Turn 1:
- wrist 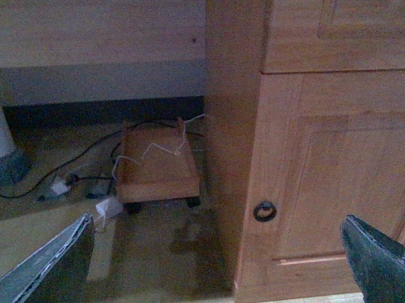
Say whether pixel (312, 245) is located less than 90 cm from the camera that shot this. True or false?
True

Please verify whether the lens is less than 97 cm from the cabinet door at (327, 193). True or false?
True

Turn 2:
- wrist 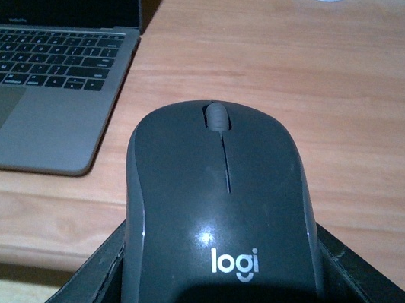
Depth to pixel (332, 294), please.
Approximately 7.8 cm

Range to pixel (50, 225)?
Approximately 19.8 cm

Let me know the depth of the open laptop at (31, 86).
Approximately 27.6 cm

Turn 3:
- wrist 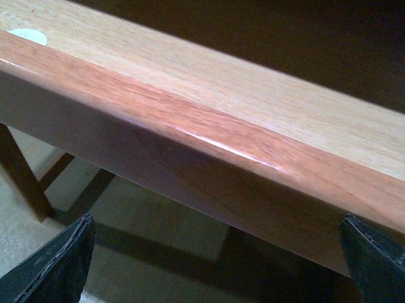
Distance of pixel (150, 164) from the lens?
Approximately 12.9 cm

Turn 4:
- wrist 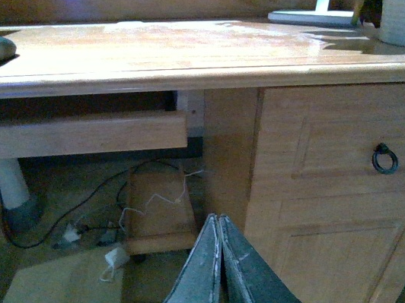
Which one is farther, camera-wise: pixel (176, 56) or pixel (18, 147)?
Pixel (176, 56)

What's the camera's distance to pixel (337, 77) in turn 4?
Approximately 38.8 cm

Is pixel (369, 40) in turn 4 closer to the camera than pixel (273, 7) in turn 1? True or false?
False

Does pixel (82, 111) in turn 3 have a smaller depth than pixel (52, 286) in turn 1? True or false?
False

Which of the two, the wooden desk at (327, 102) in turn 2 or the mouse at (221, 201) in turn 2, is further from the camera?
The wooden desk

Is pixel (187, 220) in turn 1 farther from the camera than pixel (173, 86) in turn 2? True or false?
True

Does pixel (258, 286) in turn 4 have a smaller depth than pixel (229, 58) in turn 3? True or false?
True

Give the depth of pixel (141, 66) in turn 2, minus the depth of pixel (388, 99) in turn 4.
-10.4 cm

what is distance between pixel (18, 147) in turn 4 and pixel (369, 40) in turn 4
Approximately 57.7 cm

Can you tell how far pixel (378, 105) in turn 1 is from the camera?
Approximately 44.2 cm

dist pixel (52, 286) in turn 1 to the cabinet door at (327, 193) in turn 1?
Approximately 51.1 cm

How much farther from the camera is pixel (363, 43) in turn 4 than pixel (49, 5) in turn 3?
33.4 cm

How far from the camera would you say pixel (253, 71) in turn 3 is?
Approximately 17.0 cm

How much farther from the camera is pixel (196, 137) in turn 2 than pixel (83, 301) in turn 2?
Approximately 3.2 cm

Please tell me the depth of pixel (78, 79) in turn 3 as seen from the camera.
Approximately 12.1 cm

